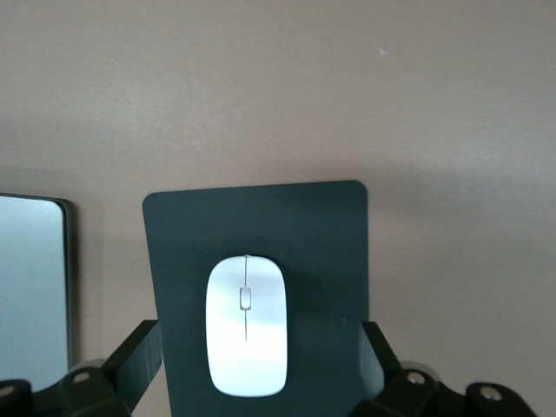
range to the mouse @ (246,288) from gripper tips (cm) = 8
